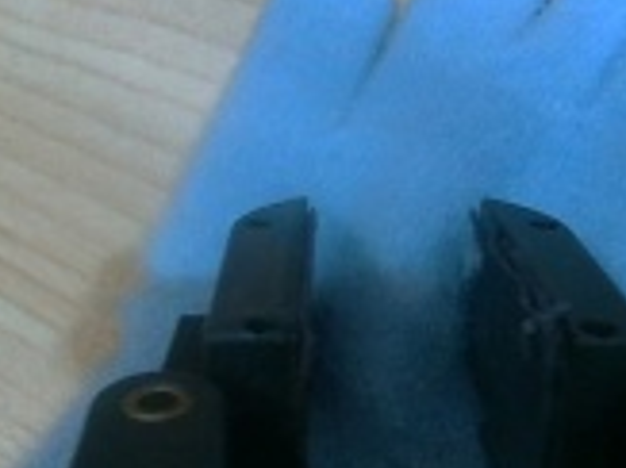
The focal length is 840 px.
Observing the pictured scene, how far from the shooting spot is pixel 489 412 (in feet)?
0.289

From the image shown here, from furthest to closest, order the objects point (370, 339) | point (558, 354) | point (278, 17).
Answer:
point (278, 17), point (370, 339), point (558, 354)

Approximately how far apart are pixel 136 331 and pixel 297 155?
0.095 feet

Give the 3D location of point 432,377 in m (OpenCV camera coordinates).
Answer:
(0.013, 0.016, 0.093)

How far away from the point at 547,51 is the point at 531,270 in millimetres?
37

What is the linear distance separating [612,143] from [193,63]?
69mm

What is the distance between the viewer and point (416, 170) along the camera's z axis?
100 mm

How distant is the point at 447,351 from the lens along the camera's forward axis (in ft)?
0.307

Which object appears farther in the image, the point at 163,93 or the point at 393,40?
the point at 163,93

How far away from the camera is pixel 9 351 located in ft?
0.394

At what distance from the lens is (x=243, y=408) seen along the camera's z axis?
0.073 m

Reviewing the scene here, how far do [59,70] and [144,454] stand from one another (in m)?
0.091

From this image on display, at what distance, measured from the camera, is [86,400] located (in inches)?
4.38

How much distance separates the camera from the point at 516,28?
110 millimetres

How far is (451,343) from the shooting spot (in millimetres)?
94

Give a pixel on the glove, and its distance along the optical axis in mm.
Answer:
[535, 82], 104 mm

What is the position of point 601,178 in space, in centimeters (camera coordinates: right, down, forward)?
(3.4, -0.7, 9.8)

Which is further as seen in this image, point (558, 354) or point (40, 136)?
point (40, 136)
